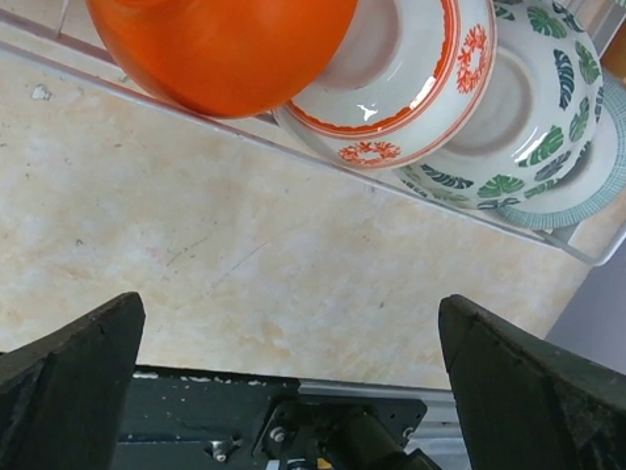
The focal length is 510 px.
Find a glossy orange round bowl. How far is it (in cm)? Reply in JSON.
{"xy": [222, 15], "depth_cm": 16.1}
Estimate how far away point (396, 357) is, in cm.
50.4
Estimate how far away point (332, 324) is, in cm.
44.2
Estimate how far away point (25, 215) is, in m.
0.289
